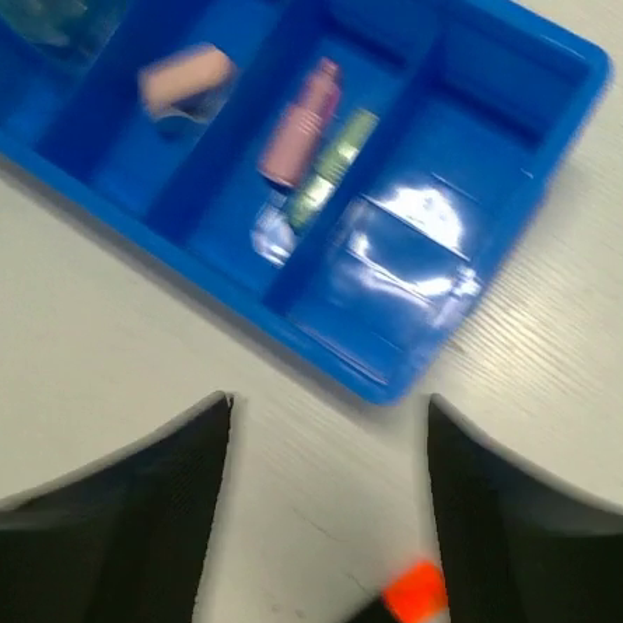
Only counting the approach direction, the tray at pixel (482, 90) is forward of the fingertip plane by 9 in.
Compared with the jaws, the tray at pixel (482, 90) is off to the right.
